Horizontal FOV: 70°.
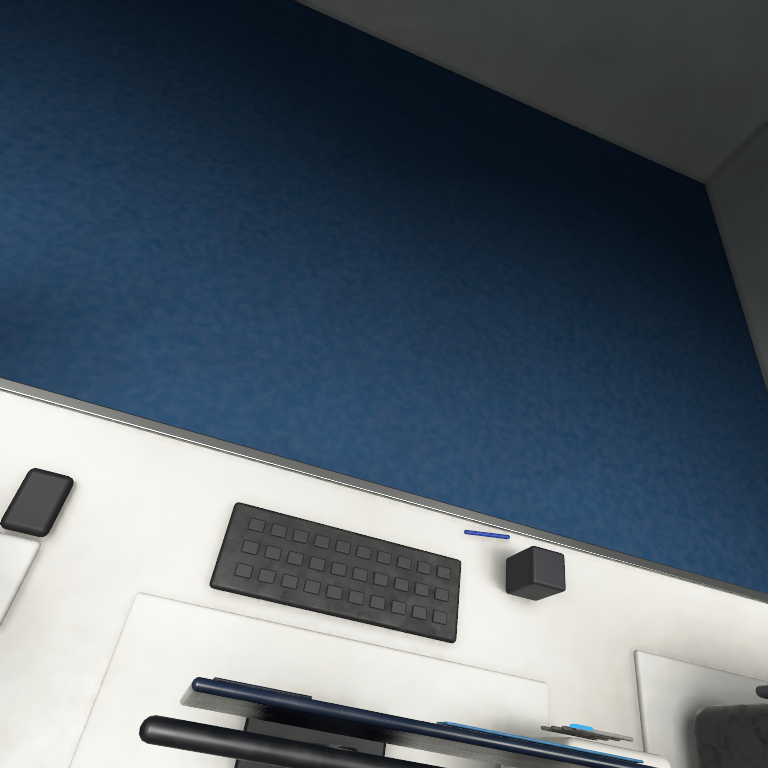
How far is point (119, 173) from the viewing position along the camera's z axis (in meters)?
2.747

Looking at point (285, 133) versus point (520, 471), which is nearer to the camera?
point (520, 471)

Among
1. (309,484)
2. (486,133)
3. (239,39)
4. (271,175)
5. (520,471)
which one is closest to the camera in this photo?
(309,484)

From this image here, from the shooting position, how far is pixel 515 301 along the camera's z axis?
3240 mm

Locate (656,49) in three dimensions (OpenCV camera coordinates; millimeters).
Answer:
(2011, -2468, 4068)

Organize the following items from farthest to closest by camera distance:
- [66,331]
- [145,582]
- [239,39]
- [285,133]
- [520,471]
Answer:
[239,39] → [285,133] → [520,471] → [66,331] → [145,582]

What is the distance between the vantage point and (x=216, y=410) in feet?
7.474

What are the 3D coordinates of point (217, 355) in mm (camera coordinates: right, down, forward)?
(-728, -125, 2409)

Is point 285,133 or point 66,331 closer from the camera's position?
point 66,331

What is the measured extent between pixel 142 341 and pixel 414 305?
1360 millimetres

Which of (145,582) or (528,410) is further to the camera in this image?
(528,410)

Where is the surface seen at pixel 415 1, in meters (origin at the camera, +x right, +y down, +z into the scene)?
(0.231, -2.804, 4.040)

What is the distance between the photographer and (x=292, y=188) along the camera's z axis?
10.181ft

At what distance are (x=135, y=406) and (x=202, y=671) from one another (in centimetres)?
136.5

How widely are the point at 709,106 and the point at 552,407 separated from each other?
3188 millimetres

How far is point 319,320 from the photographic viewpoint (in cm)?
269.2

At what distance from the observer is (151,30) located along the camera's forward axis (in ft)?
11.173

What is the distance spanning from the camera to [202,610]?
110.9 centimetres

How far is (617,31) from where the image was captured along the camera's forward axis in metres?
4.010

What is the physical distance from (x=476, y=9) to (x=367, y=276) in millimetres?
2532

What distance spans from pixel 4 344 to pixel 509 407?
2229 mm

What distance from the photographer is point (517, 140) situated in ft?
13.739

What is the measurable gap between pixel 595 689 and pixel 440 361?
1.738 m
